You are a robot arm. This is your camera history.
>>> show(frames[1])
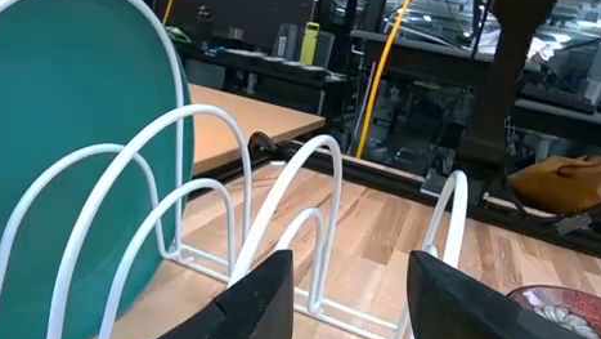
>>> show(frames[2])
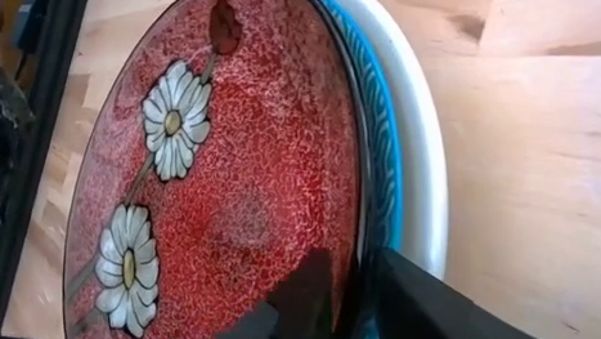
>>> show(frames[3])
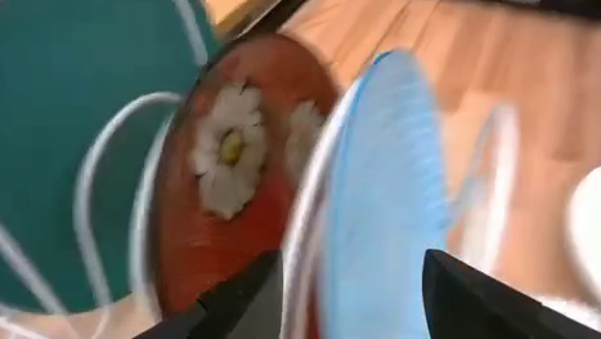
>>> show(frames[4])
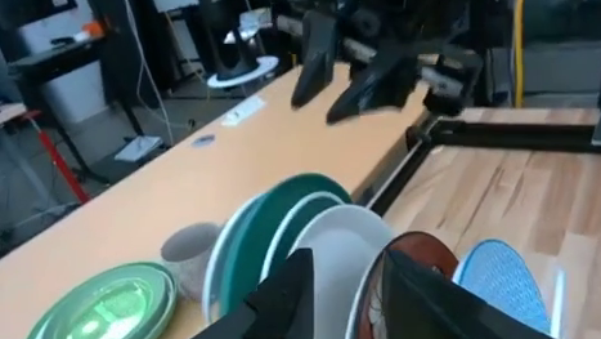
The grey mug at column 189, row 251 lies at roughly 0.637 m from the camera.
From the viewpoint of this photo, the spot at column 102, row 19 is 2.840 m away.
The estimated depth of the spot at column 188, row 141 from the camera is 1.328 m.
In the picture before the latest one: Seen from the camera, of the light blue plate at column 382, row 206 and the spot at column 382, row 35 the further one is the spot at column 382, row 35.
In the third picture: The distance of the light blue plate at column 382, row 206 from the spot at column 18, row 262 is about 0.195 m.
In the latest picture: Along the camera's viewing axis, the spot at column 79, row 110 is 3.790 m out.
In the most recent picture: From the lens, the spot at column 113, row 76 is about 3.440 m away.
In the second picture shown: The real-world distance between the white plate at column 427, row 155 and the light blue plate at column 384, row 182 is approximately 0.014 m.
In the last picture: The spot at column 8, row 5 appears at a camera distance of 2.912 m.
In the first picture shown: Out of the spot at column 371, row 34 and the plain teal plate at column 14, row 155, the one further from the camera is the spot at column 371, row 34.
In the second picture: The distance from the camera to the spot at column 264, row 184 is 0.136 m.
